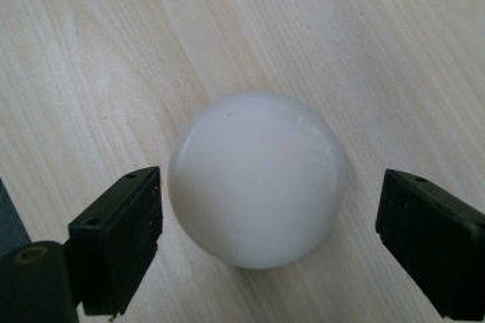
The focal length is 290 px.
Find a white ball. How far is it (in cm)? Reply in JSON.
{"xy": [257, 171], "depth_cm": 10.3}
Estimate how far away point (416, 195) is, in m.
0.077
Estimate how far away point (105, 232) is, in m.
0.062
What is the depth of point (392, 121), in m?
0.138
